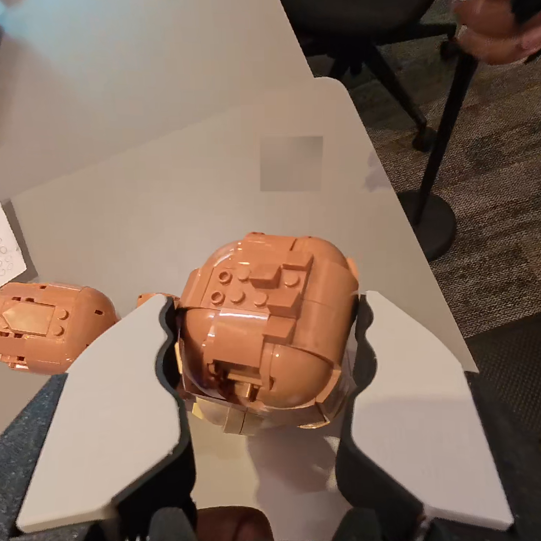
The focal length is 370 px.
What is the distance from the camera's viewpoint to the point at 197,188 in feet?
1.02

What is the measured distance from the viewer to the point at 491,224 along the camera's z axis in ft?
3.70

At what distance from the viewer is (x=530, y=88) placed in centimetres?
130.4

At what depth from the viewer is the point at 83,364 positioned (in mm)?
89

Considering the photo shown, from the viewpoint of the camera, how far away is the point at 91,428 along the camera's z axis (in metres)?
0.07

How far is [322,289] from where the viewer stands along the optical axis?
118 mm

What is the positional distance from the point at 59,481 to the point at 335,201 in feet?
0.83

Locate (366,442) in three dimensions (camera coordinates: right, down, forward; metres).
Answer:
(0.019, 0.034, 0.068)

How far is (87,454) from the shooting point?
0.07m

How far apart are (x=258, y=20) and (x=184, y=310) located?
19.23 inches

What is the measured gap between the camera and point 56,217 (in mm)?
329

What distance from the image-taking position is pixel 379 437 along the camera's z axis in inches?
2.72

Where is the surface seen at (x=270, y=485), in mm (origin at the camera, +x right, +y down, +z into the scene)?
(0, 132, 209)

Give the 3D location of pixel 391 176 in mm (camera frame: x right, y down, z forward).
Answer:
(390, -292, 1257)
